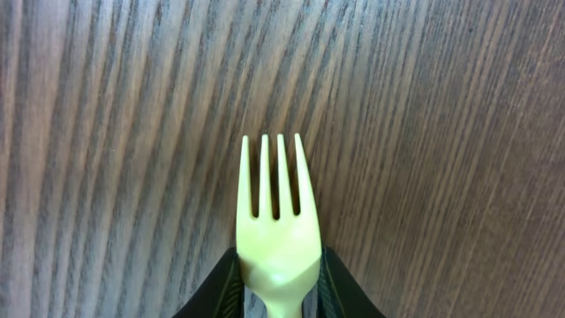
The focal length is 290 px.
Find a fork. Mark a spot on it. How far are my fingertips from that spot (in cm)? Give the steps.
Where the fingertips would meet: pixel (280, 261), depth ~ 9.5 cm
Fork: pixel (277, 243), depth ~ 8.6 cm
Ahead = object depth - fingertip depth = 8.6 - 9.5 = -0.9 cm
Right of the fingertips ~ -0.1 cm
Down from the fingertips ~ -0.9 cm
Straight-line distance = sqrt(ahead**2 + right**2 + down**2) = sqrt((-0.9)**2 + (-0.1)**2 + (-0.9)**2) = 1.3 cm
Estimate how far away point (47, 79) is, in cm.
8.3
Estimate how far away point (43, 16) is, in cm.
7.9
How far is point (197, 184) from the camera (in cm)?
9.1
